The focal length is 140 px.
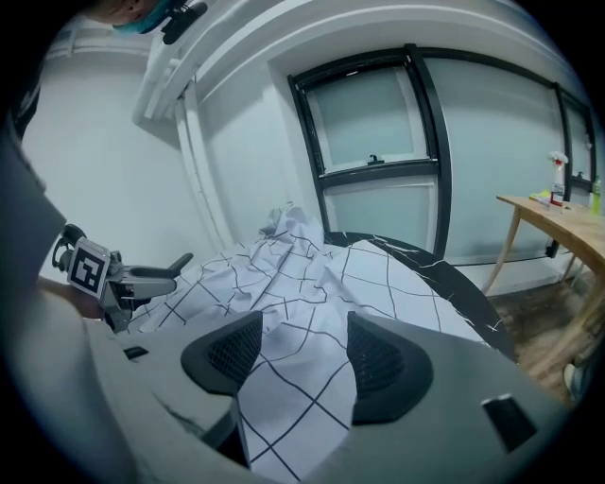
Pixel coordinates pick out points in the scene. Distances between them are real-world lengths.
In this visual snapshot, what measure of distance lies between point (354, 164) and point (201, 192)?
1.15 m

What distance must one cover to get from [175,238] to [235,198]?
2.119 ft

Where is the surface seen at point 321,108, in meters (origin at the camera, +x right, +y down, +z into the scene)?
(0.135, -0.964, 0.815)

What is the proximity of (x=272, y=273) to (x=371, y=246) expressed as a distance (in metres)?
0.20

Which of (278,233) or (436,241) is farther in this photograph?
(436,241)

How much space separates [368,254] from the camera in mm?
229

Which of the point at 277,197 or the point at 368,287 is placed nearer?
the point at 368,287

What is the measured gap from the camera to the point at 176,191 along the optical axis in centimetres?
97.9

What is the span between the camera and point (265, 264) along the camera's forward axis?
0.30 meters

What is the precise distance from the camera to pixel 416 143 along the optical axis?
693mm

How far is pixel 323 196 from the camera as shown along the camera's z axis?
109.0 cm

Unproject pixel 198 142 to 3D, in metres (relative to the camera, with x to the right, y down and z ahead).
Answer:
(-0.746, -0.695, 0.753)

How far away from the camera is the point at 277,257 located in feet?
1.04

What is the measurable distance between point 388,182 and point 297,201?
2.166 feet

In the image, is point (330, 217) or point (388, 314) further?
point (330, 217)

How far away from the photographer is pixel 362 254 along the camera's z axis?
0.757 ft

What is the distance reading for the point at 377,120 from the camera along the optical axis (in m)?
0.73

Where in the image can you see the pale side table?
(553,211)
